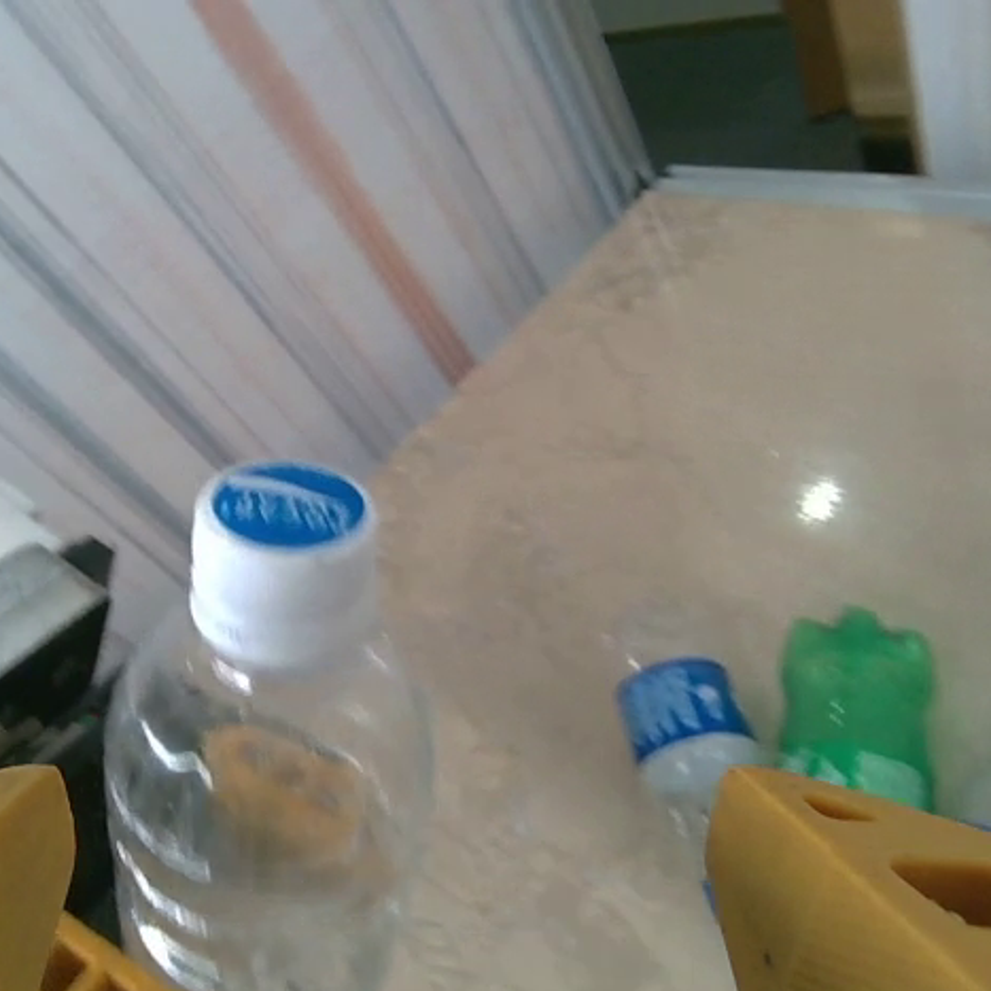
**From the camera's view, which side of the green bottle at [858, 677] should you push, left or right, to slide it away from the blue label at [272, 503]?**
Left

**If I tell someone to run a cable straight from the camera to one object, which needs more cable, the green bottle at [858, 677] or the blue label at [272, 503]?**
The green bottle

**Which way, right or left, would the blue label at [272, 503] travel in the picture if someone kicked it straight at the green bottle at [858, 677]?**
Right

